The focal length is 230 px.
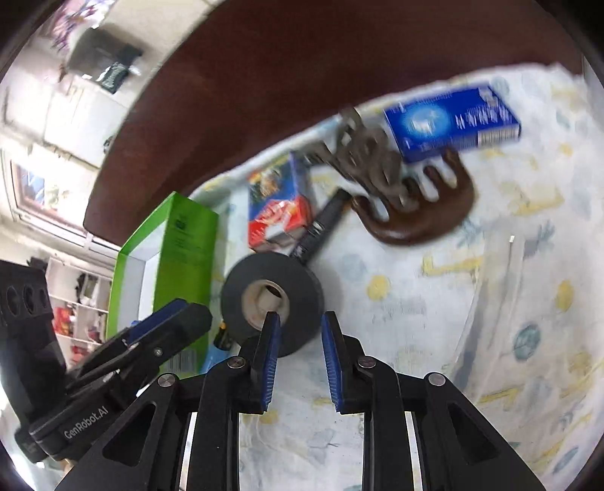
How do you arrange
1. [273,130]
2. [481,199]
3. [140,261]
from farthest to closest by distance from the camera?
[140,261], [273,130], [481,199]

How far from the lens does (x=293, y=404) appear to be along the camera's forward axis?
0.147 metres

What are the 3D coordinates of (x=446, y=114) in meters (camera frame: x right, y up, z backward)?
(0.109, 0.106, -0.123)

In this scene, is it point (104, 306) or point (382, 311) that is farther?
point (104, 306)

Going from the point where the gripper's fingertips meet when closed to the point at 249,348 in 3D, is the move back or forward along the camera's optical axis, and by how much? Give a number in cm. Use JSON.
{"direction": "back", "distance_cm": 3.7}

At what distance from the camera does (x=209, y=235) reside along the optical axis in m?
0.257

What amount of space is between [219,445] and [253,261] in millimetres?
125

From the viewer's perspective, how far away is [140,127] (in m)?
0.165

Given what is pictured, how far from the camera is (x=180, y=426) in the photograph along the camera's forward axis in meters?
0.050

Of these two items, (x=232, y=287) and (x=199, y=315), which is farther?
(x=232, y=287)

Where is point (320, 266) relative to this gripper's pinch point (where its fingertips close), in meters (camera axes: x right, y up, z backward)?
(0.014, 0.030, -0.043)

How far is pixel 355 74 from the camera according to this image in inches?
5.41

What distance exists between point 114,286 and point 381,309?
1.478ft

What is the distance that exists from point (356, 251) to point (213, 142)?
174mm

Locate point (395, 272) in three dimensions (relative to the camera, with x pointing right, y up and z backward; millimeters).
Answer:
(60, -10, -138)

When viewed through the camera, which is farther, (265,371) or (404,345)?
(404,345)

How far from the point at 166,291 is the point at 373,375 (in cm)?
19.6

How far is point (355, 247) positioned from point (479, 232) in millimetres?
87

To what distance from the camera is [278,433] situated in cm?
14.4

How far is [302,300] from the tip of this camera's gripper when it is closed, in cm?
1.4

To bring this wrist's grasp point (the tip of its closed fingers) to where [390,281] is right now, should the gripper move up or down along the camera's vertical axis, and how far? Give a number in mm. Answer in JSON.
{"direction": "up", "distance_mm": 21}

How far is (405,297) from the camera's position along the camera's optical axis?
0.428 ft

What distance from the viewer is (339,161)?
0.465ft

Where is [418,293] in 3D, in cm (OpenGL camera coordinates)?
(7.1, -2.1, -12.6)

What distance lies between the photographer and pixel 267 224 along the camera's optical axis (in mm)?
193

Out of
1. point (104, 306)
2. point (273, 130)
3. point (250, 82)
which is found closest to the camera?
point (250, 82)

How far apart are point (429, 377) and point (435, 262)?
8.1 cm
